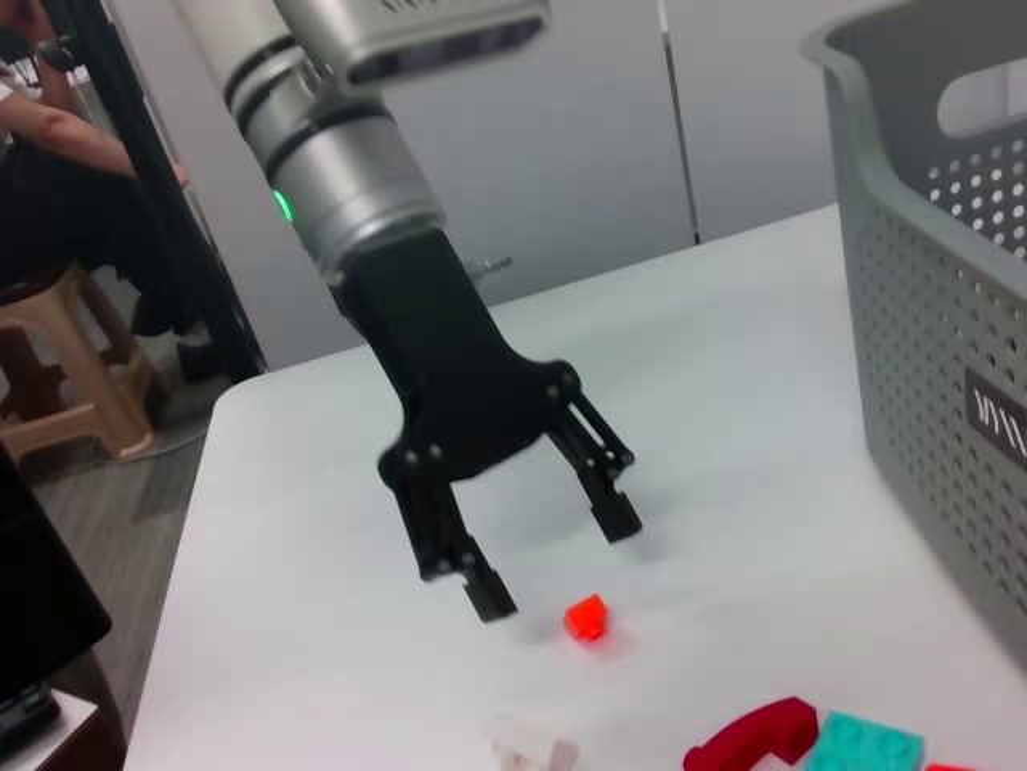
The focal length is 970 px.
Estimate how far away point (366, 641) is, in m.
0.436
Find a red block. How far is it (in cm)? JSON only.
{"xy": [588, 619], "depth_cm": 39.7}
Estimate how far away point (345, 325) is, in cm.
84.5
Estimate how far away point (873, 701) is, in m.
0.344
